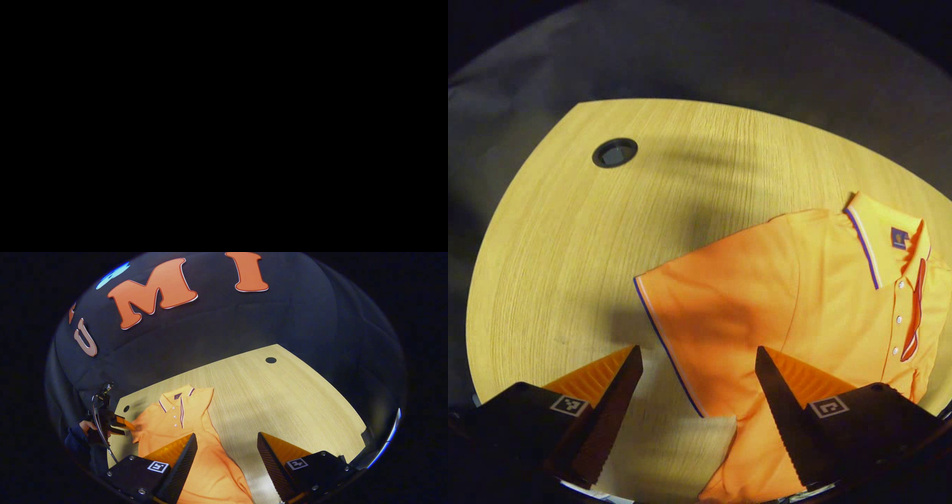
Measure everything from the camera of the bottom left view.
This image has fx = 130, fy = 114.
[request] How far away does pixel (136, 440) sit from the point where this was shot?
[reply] Close to 30.7 cm.
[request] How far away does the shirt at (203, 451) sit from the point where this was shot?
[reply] Close to 26.1 cm.
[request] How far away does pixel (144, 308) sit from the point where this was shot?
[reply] Close to 31.6 cm.
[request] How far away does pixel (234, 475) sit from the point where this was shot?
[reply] Close to 19.4 cm.
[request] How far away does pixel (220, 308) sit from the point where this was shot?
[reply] Close to 41.3 cm.
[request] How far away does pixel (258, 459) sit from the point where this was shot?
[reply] Close to 22.1 cm.
